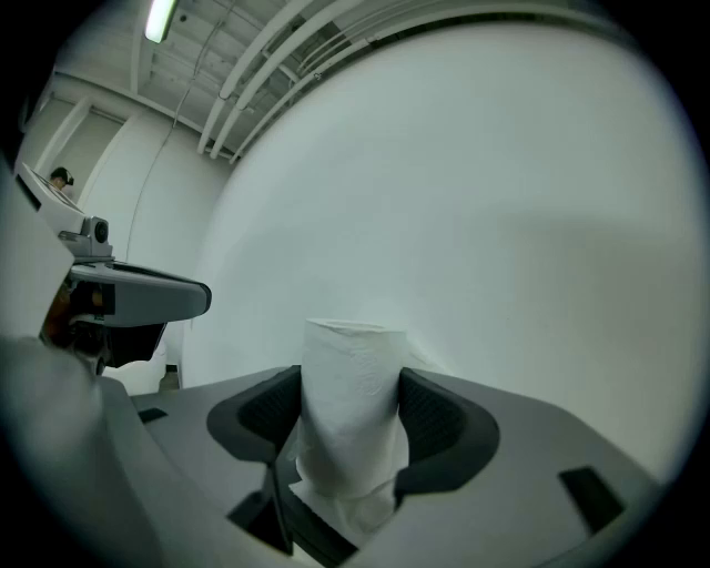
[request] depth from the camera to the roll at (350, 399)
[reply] 0.074 m
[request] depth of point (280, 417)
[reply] 0.065 m
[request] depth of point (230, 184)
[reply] 0.935 m
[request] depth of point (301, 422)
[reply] 0.085 m
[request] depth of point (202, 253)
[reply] 0.732 m
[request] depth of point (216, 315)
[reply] 0.397 m
